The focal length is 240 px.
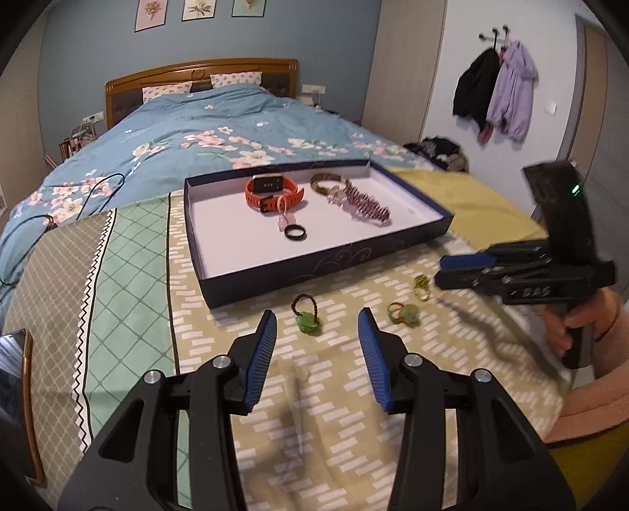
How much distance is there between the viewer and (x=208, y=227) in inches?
9.61

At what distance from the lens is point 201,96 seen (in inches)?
55.68

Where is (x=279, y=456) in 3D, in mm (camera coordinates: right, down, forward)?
(-21, 114, 99)

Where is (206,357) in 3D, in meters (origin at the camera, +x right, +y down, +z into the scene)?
(-0.074, 0.069, 0.140)

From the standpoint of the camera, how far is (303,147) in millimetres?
807

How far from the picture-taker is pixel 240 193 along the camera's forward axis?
0.305 m

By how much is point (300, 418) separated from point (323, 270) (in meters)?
0.122

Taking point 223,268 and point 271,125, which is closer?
point 223,268

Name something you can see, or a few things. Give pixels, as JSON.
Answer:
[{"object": "dark-band green ring", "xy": [306, 314]}]

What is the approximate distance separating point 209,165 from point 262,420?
1.703ft

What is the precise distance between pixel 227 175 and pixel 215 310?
7.71 inches

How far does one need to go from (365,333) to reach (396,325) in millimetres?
87

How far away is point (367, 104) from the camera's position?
7.671 ft

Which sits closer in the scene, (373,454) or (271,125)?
(373,454)

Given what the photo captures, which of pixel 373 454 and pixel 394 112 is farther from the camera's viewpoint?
pixel 394 112

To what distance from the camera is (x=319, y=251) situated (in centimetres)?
18.9

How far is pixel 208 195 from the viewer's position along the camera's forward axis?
289 mm

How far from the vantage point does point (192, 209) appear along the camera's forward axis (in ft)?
0.868
